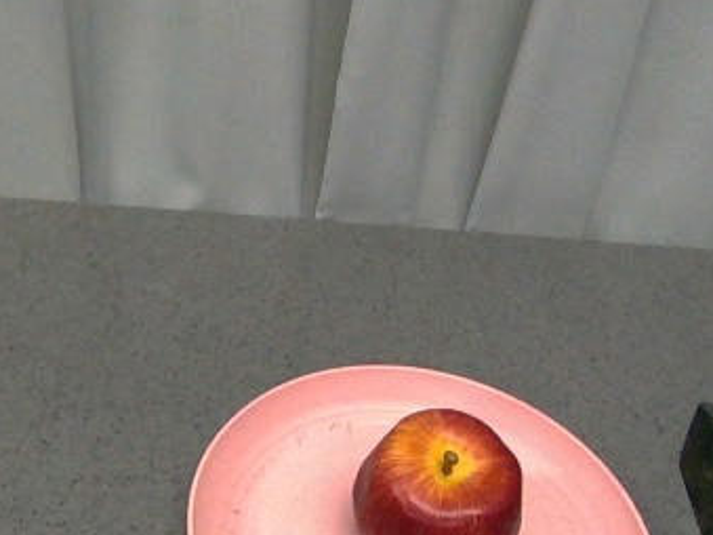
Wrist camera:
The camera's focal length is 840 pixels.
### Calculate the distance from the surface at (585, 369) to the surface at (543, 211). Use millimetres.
180 mm

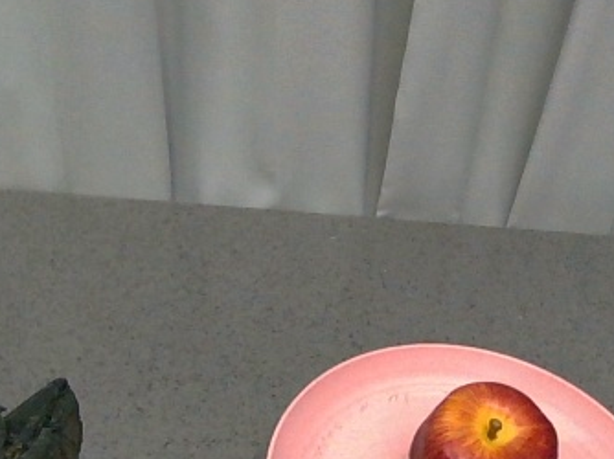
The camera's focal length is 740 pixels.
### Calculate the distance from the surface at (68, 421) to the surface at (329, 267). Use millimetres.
549 mm

